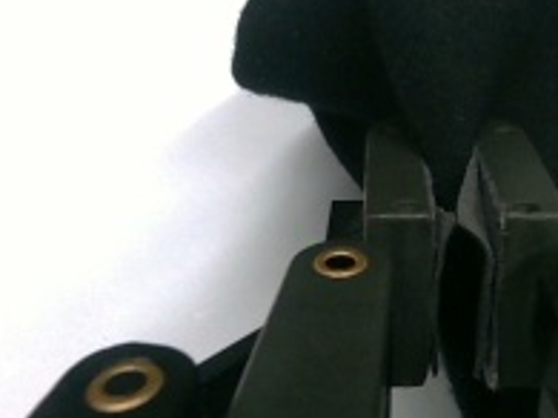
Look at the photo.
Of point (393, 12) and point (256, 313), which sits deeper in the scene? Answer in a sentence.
Given point (393, 12) and point (256, 313), the farther one from the lens is point (256, 313).

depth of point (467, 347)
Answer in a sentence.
Seen from the camera, point (467, 347) lies at a depth of 9.3cm.

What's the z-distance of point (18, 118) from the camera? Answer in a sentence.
Point (18, 118) has a depth from the camera of 15.7cm.

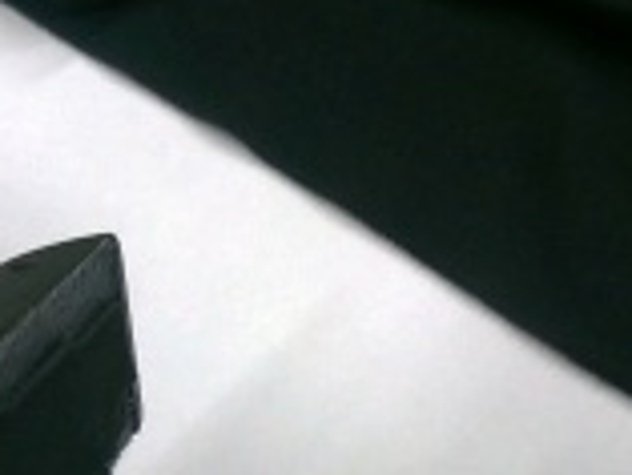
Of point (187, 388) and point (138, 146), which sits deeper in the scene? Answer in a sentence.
Given point (187, 388) and point (138, 146), the farther one from the lens is point (138, 146).

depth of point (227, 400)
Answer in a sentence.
Seen from the camera, point (227, 400) lies at a depth of 15.4cm.

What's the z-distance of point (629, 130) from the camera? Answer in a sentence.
Point (629, 130) has a depth from the camera of 17.1cm.

